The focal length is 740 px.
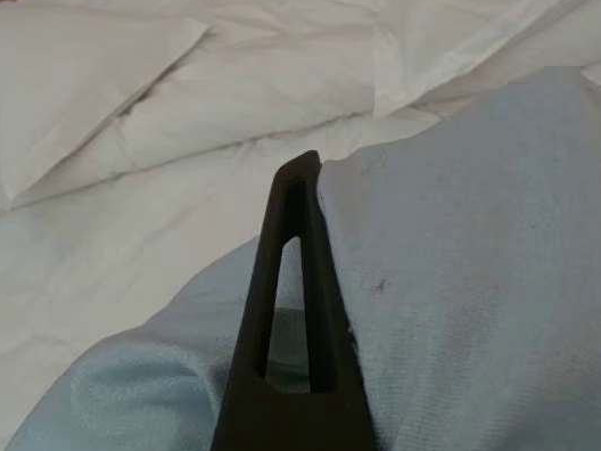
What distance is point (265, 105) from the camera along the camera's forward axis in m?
1.171

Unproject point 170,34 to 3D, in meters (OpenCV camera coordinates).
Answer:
(-0.240, -0.350, 1.330)

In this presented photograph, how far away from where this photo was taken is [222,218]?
1117mm

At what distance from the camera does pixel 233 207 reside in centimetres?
112.5

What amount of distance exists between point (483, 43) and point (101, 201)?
69.8 cm

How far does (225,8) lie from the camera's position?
137.2cm

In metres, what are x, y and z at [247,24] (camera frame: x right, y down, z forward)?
(-0.097, -0.364, 1.313)

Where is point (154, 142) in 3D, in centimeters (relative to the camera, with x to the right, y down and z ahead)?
(-25.3, -14.2, 125.1)

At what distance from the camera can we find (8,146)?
1213mm

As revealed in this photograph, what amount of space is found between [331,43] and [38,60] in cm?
54.6

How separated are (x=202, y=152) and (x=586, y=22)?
0.640 meters

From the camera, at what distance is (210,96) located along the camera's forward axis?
121.6 centimetres

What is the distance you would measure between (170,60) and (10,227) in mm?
424

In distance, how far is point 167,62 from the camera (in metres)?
1.310

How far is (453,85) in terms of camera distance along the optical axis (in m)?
1.060

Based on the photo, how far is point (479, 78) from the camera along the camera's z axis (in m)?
1.030
